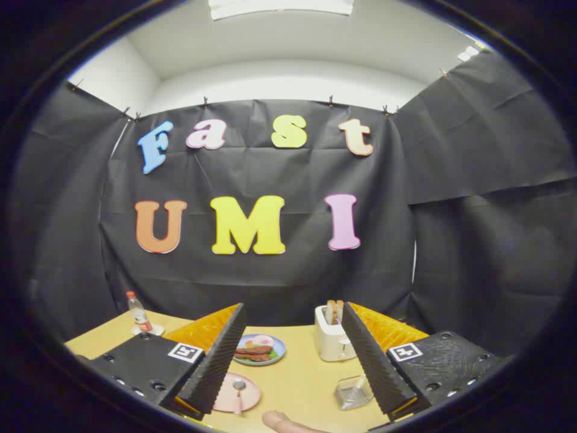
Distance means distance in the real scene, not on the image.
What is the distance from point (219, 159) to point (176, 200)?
0.323 metres

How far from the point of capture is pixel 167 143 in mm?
874

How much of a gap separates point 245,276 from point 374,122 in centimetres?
124.9

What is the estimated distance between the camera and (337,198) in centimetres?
93.4

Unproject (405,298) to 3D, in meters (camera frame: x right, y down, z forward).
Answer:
(0.653, 0.532, 0.850)

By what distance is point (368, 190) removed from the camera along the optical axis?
0.927 metres

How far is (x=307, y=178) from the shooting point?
0.952m

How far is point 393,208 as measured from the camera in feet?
2.995

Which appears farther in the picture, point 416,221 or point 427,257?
point 416,221

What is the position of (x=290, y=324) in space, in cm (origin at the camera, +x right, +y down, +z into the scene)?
(0.2, 62.0, 83.0)

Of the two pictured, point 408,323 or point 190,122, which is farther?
point 190,122

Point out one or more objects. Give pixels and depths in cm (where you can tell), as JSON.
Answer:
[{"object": "pink plate", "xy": [246, 394]}, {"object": "table", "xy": [300, 379]}, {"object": "white toaster", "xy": [331, 340], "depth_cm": 42.3}, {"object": "wire cutlery holder", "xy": [354, 391]}, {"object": "water bottle", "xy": [137, 313]}]

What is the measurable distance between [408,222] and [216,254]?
99.2cm

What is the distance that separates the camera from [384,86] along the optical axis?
1.070 meters

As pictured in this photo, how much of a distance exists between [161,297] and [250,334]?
1.838ft

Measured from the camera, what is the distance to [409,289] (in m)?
0.848

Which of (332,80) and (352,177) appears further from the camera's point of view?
(332,80)

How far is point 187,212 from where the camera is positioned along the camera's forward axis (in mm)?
856
